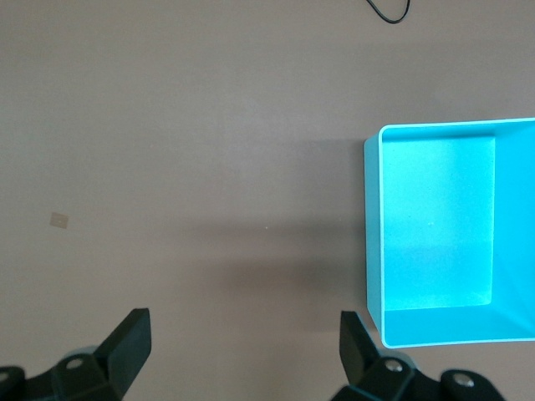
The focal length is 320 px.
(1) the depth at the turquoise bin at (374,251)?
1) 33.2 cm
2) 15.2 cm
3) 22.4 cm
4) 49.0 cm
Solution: 4
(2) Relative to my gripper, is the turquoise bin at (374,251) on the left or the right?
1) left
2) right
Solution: 2
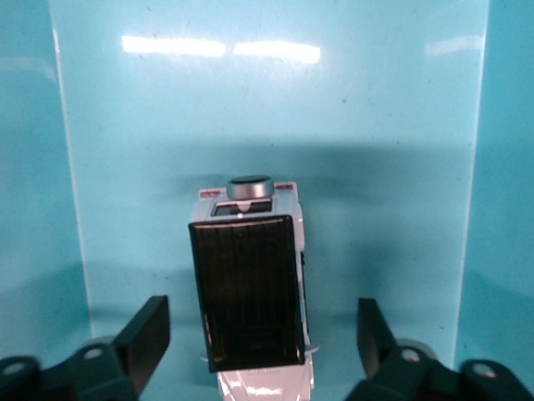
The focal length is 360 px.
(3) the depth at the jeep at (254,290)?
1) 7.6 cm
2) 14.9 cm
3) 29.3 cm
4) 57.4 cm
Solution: 2
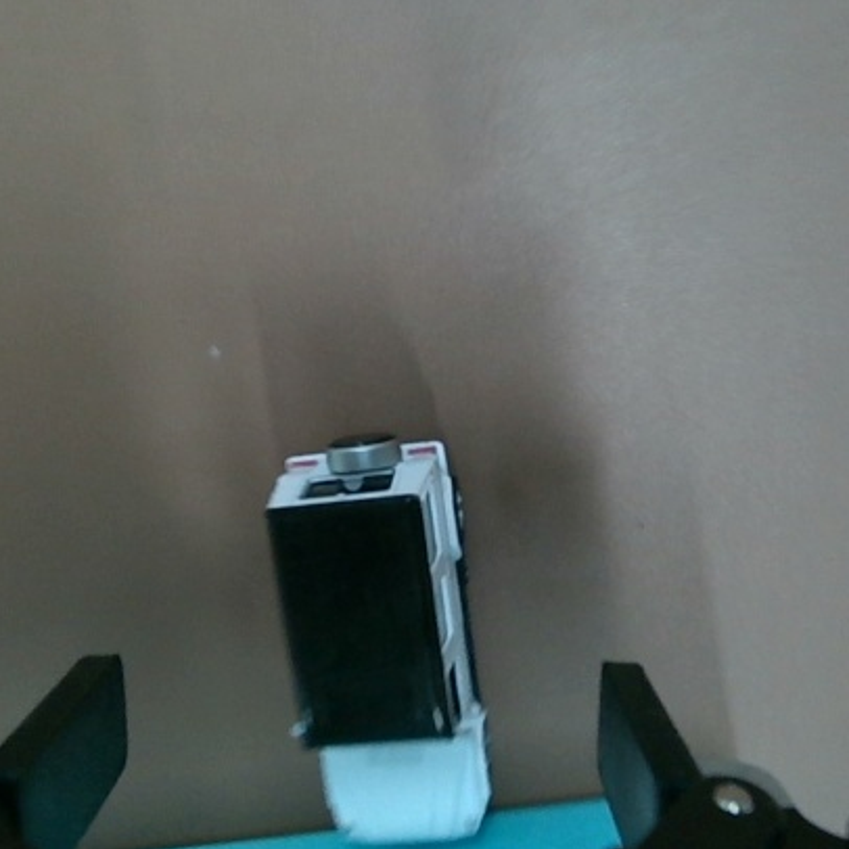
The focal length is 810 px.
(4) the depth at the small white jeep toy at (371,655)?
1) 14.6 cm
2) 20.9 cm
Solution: 2
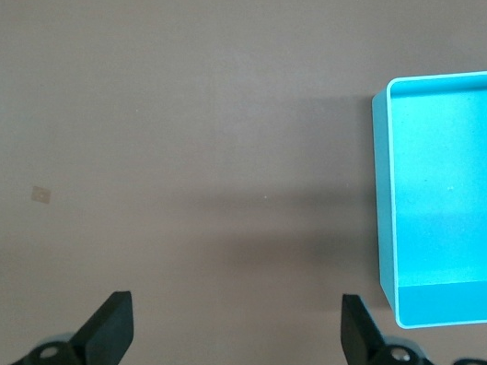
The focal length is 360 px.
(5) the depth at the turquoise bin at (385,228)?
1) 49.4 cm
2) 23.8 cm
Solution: 1
